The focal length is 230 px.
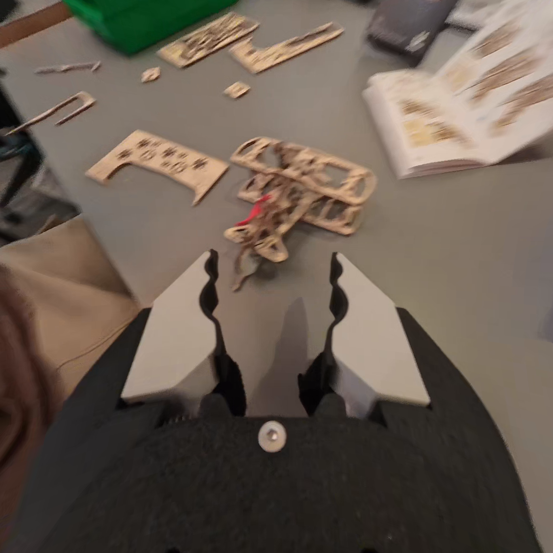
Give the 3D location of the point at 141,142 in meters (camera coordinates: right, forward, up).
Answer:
(-0.183, 0.315, 0.182)

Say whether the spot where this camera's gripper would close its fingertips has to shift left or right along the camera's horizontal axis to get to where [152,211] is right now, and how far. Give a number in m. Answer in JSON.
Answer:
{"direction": "left", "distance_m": 0.141}

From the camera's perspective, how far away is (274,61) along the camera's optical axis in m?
0.370

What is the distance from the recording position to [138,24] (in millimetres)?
405

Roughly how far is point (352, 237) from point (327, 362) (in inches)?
6.87

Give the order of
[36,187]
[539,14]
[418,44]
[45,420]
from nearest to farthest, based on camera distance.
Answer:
[45,420], [539,14], [418,44], [36,187]

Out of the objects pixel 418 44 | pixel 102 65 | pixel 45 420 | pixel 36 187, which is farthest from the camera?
pixel 36 187

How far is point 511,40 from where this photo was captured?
240 millimetres

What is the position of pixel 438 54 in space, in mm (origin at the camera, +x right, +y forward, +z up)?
(236, 338, 323)

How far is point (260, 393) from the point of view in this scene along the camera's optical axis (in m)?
0.175

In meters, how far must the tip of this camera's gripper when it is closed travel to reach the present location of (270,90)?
0.321

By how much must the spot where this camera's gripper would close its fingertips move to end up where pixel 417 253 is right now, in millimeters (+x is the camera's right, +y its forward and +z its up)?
(129, 59, 5)

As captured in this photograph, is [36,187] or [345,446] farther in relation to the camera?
[36,187]

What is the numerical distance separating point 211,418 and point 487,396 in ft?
0.658

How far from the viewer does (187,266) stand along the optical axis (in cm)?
23.0

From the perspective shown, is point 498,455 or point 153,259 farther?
point 153,259

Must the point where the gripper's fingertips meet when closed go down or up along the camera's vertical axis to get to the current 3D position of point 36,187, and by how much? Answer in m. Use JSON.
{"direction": "up", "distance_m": 0.243}

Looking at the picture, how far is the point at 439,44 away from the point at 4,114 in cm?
139.0

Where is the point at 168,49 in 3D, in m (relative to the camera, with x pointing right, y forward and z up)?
(-0.196, 0.422, 0.414)

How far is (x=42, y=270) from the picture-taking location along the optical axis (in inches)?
9.90

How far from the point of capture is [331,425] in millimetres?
51

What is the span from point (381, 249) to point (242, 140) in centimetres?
22.4

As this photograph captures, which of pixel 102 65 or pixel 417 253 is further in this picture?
pixel 102 65

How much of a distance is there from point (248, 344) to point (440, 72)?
413 millimetres

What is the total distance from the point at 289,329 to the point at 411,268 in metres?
0.120

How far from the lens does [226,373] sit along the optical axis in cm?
18.3

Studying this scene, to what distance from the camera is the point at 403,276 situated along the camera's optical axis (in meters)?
0.204
